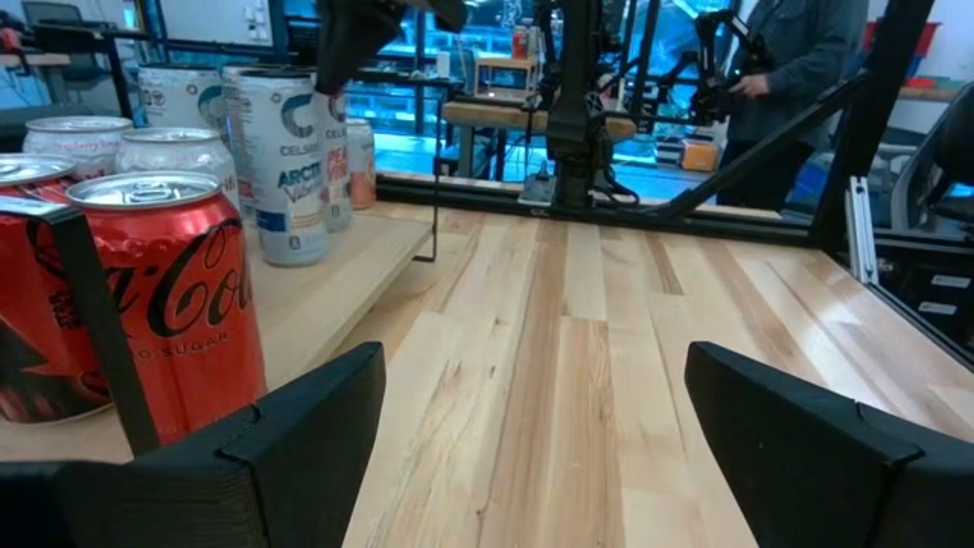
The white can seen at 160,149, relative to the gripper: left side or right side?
left
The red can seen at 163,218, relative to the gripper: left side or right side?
left
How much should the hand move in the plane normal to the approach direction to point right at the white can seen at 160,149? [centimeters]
left 21 / up 3
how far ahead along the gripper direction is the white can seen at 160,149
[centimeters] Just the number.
20
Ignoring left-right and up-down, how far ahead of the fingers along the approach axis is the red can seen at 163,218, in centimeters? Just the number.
9
